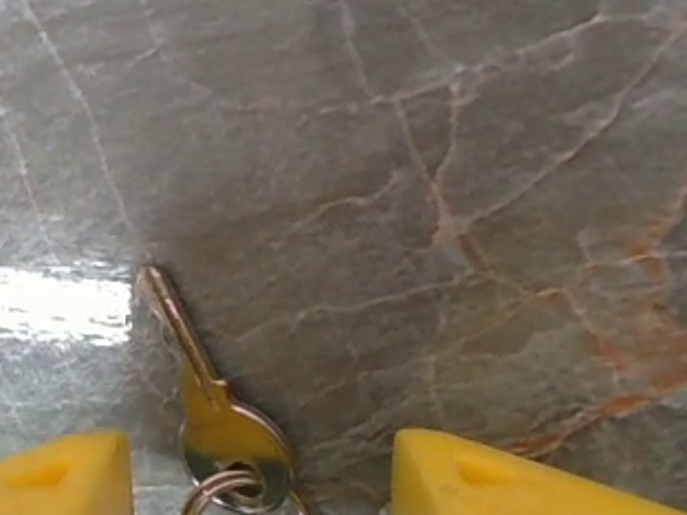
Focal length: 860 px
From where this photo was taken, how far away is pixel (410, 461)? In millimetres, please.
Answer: 86 millimetres
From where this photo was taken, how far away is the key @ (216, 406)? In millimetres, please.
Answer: 98 millimetres
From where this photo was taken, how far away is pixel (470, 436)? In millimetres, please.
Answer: 95 millimetres
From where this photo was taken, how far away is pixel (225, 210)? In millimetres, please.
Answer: 90 millimetres
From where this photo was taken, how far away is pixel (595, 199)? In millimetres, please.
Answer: 83 millimetres
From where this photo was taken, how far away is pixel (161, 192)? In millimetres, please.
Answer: 90 millimetres
